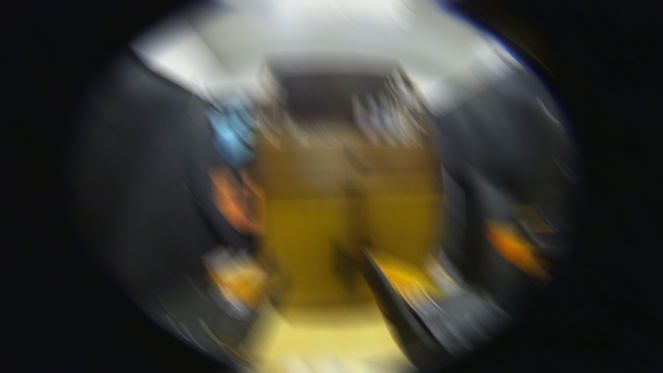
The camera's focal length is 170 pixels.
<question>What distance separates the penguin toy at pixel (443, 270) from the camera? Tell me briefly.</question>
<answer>Somewhere near 516 millimetres.</answer>
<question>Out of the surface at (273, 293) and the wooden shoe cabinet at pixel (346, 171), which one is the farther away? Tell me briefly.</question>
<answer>The wooden shoe cabinet at pixel (346, 171), I'd say.</answer>
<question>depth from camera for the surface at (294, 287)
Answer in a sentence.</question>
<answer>The depth is 416 millimetres.</answer>
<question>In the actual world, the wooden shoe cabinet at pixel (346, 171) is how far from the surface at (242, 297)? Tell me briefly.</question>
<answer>roughly 386 millimetres</answer>
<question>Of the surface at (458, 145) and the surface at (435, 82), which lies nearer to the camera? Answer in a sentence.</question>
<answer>The surface at (458, 145) is the nearer one.</answer>
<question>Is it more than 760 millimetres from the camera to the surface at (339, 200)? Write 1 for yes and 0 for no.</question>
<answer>0</answer>
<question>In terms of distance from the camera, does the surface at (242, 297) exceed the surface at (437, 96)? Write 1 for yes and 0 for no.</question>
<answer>0</answer>
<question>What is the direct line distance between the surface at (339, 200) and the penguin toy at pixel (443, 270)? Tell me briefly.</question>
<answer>About 620 millimetres apart.</answer>
